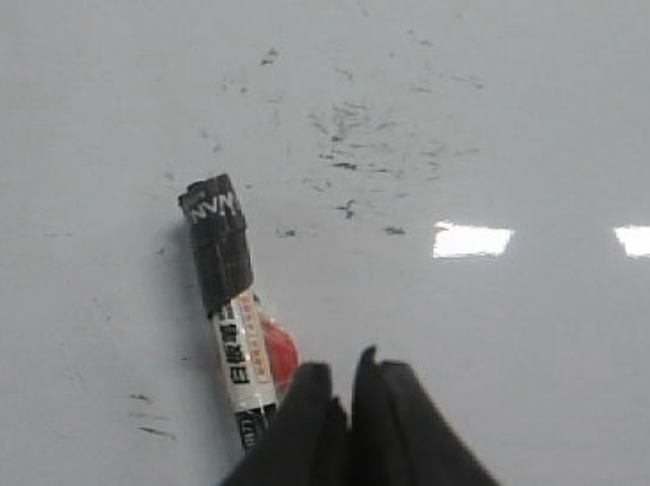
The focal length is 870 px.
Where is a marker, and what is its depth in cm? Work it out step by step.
Position in the image: (212, 208)
Endpoints: (209, 318), (259, 306)
Apparent size = √((259 − 209)² + (318 − 306)²) = 51 px
Actual size ≈ 1.8 cm
Distance = focal length × actual size / apparent size = 870 × 1.8 / 51 = 30.7 cm
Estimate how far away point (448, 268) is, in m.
0.327
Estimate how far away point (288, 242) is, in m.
0.329
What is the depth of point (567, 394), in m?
0.323
